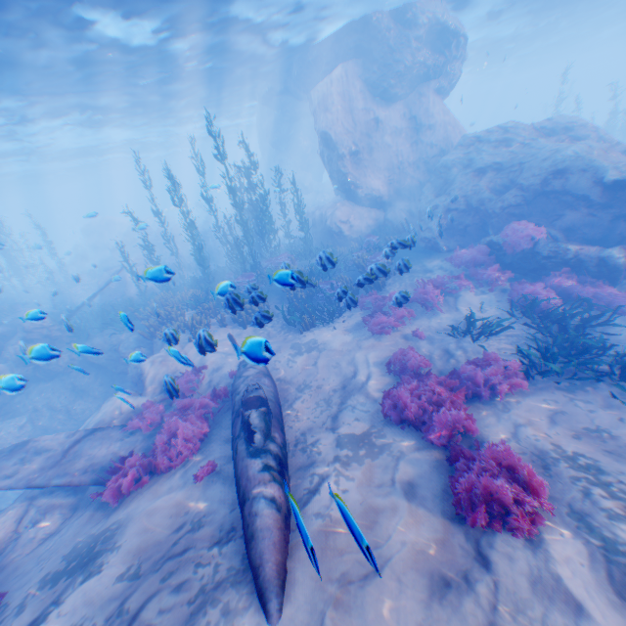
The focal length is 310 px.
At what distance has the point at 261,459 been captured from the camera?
5.60m

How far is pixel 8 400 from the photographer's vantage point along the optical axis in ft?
50.5

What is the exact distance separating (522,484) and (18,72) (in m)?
24.8

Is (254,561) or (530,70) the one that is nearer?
(254,561)

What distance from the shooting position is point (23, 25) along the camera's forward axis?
11898mm

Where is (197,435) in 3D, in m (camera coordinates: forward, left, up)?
(7.78, 2.88, -3.05)

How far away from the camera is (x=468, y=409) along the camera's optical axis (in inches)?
273

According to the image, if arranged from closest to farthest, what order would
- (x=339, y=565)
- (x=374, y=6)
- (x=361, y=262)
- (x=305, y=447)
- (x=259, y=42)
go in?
(x=339, y=565), (x=305, y=447), (x=361, y=262), (x=374, y=6), (x=259, y=42)

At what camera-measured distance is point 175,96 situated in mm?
24141

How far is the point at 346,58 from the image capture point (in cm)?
1927

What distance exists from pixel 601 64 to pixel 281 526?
113068 millimetres

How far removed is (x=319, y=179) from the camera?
38188 millimetres

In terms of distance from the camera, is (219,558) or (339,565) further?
(219,558)

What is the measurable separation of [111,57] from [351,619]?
22994 millimetres

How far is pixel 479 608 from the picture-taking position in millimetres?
3182

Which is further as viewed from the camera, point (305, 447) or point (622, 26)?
point (622, 26)

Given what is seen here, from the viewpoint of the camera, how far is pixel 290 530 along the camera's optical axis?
4.59 meters

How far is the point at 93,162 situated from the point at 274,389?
5183 centimetres

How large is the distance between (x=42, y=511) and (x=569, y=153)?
19.9 meters

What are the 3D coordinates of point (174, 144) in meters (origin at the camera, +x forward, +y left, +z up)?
(44.81, 19.82, 24.16)

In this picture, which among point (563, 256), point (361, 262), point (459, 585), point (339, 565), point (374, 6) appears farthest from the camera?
point (374, 6)

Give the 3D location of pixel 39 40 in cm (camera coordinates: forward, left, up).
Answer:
(1304, 1139, 1135)

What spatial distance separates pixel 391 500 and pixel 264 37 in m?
22.9
